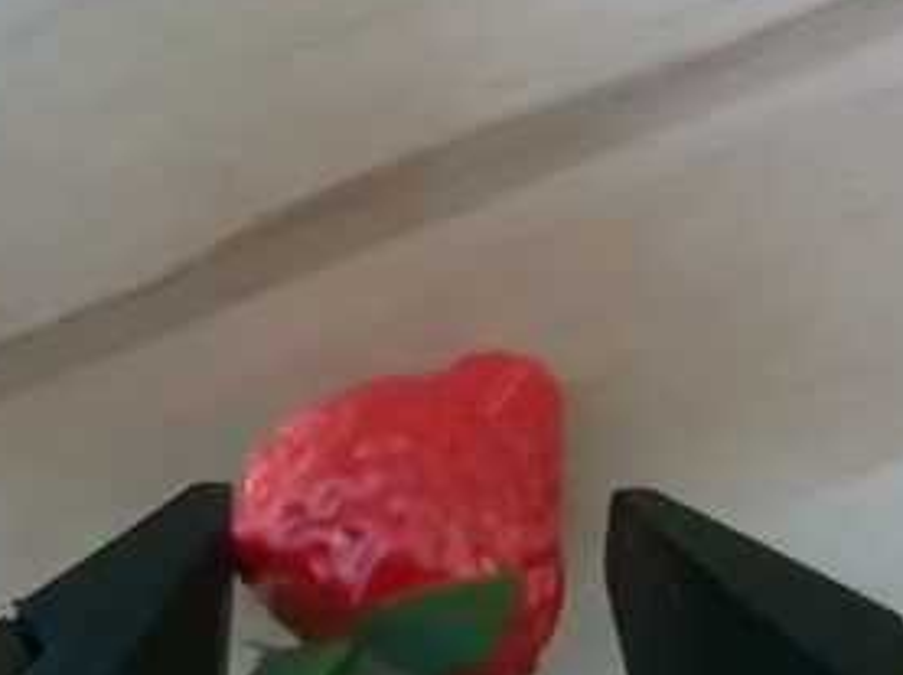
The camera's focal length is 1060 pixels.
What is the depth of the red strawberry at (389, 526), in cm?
9.5
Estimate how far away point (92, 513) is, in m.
0.11
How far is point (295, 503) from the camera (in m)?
0.09
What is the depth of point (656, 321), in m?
0.11
